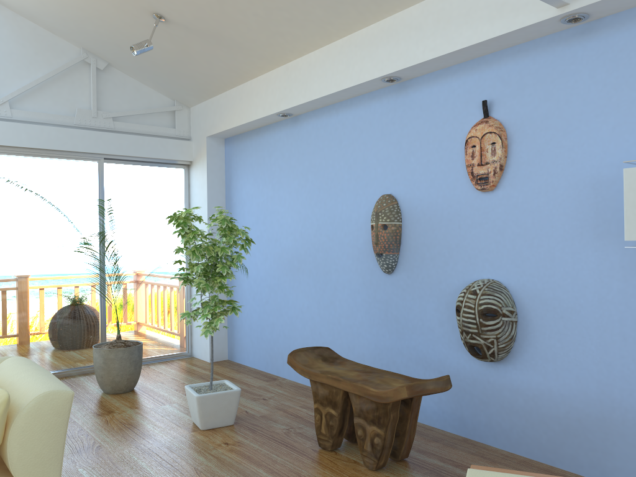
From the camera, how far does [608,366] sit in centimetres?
259

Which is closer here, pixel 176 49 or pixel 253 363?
pixel 176 49

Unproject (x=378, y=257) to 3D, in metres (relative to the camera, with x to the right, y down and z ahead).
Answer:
(0.40, 0.13, 3.67)

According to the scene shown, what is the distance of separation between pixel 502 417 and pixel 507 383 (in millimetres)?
197

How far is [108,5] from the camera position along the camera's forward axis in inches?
165

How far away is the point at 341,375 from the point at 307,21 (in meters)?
2.31

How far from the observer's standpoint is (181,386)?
177 inches

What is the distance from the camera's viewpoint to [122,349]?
424cm

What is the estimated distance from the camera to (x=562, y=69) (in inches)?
108

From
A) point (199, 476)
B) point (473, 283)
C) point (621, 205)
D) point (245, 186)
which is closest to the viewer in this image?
point (621, 205)

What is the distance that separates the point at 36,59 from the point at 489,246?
4.15 meters

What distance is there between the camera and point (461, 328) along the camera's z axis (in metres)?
3.05

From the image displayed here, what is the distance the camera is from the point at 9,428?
6.31 ft

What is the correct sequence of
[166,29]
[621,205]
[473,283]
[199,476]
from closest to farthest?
[621,205]
[199,476]
[473,283]
[166,29]

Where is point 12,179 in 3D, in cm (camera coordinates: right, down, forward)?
(-258, -50, 466)

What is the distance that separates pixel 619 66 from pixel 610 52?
0.08 metres

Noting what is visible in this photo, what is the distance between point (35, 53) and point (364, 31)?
9.98ft

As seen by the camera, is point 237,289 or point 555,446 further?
point 237,289

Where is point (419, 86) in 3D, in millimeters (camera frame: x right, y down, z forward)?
(643, -965, 3486)

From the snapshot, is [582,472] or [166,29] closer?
[582,472]

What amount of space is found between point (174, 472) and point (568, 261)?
2.25 meters

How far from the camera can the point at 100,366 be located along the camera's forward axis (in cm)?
423

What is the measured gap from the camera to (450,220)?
330 centimetres
